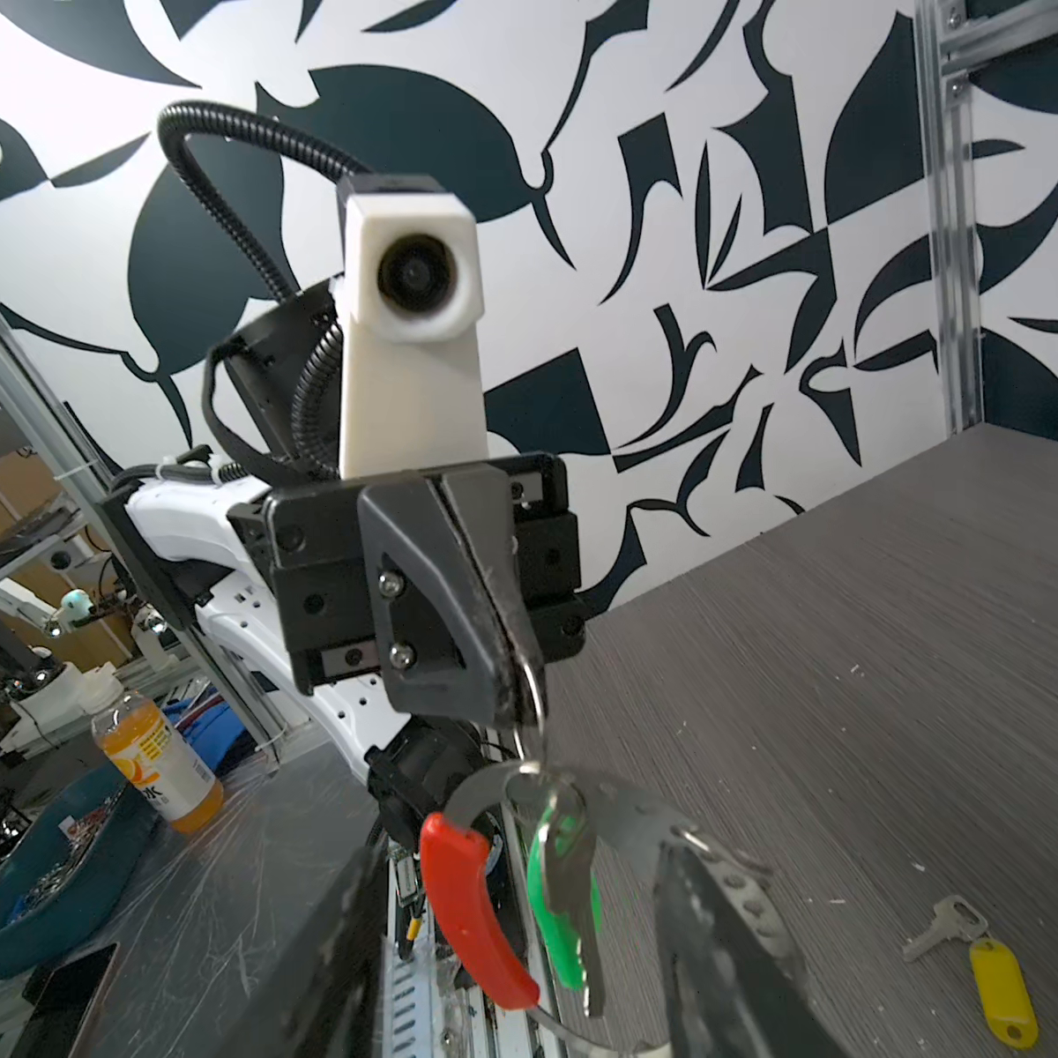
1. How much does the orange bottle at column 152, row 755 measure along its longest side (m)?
0.170
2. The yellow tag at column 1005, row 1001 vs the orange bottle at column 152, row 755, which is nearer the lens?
yellow tag
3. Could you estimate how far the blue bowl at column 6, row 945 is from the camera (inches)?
23.0
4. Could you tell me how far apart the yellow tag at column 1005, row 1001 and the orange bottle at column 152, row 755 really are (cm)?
76.4
